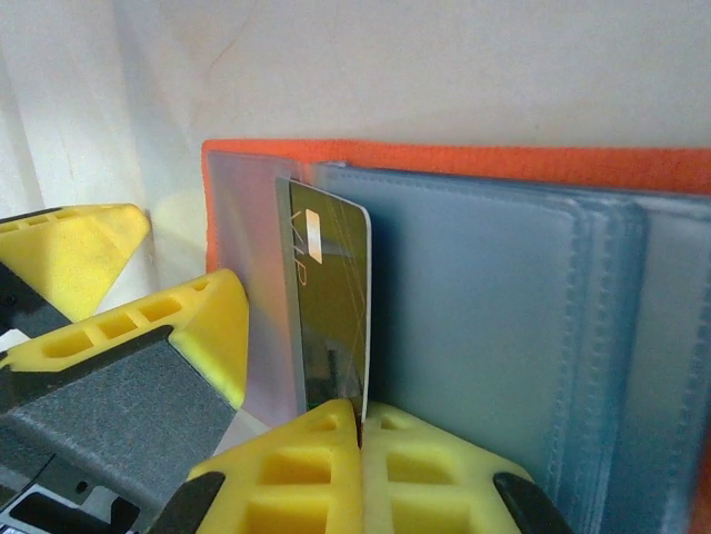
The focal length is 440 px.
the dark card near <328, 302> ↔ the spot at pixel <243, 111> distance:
6.2cm
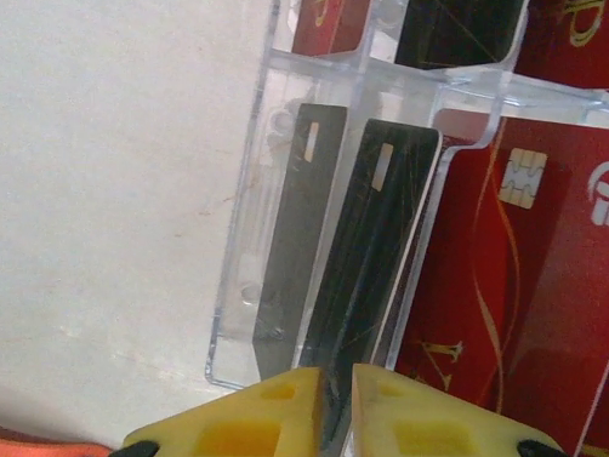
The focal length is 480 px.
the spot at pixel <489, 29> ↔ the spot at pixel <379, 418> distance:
7.4cm
